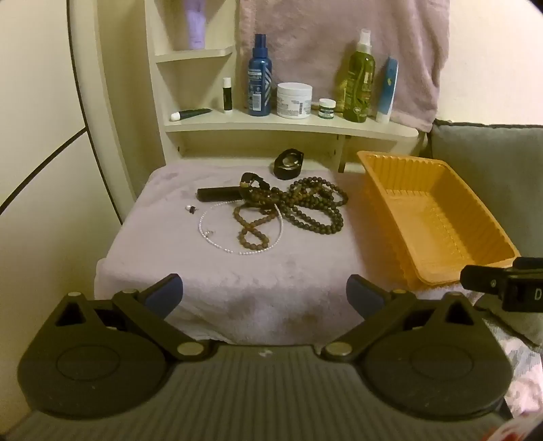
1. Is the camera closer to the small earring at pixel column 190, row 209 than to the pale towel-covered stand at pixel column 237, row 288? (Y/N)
N
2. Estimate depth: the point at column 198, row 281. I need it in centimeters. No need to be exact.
28 cm
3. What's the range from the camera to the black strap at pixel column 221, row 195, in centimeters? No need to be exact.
39 cm
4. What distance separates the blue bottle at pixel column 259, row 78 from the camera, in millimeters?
376 mm
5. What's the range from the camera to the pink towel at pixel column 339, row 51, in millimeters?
372 mm
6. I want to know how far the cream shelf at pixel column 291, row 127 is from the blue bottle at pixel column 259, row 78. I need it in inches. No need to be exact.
4 in
